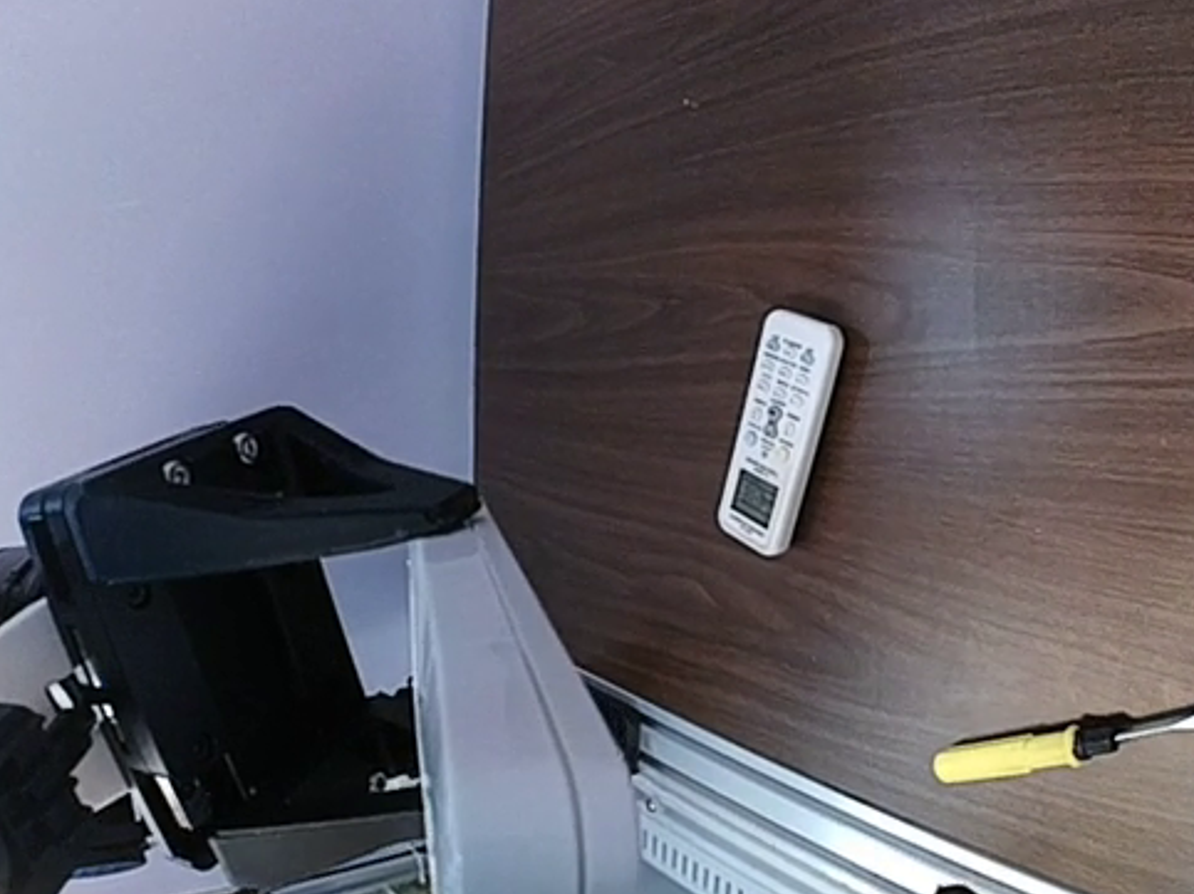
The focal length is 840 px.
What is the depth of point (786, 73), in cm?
43.8
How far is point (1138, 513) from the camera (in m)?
0.306
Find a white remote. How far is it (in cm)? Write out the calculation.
Location: (784, 407)
Edges: (750, 546), (807, 318)
Apparent size = √((807 − 750)² + (546 − 318)²) = 235 px
Actual size ≈ 13.0 cm
Depth = focal length × actual size ÷ apparent size = 840 × 13.0 ÷ 235 = 46.5 cm
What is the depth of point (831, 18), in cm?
40.7
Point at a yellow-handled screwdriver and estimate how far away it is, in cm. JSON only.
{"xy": [1063, 746], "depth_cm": 32.2}
